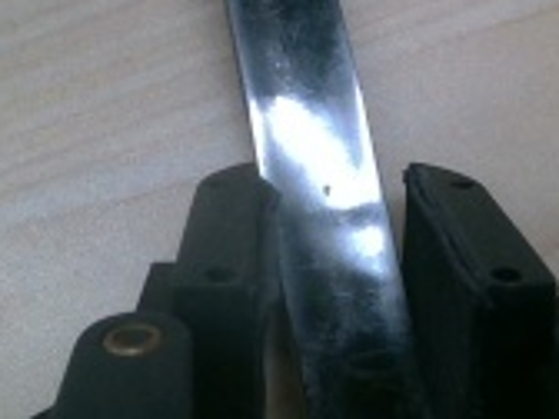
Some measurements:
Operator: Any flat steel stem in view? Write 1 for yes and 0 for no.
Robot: 1
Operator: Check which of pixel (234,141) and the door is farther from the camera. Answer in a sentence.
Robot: This image doesn't seem to have a door in it.
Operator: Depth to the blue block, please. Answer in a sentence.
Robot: The camera can't see the blue block from here.
